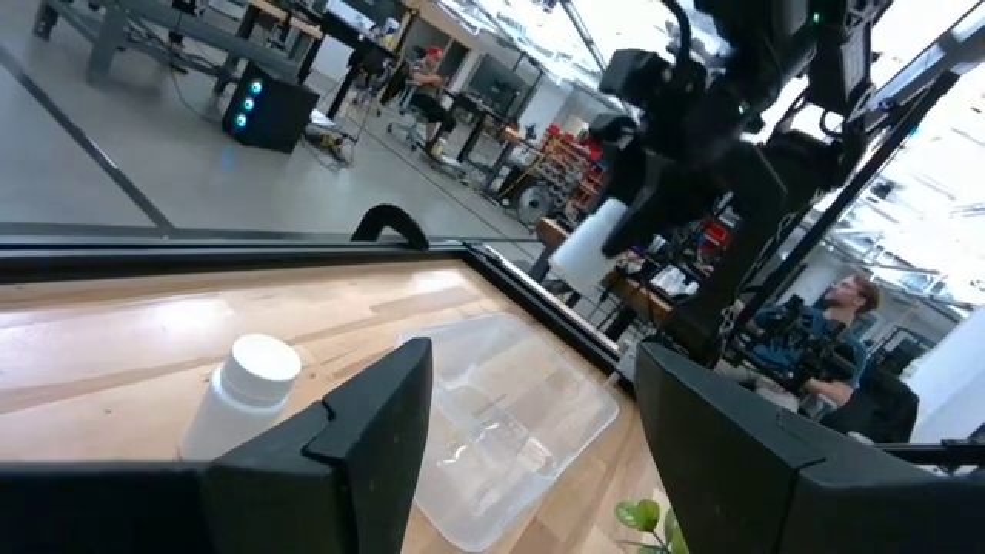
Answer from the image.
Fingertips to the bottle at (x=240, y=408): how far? 20.2 cm.
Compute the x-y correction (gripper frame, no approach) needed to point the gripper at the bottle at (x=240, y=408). Left: 13.9 cm; down: 9.0 cm.
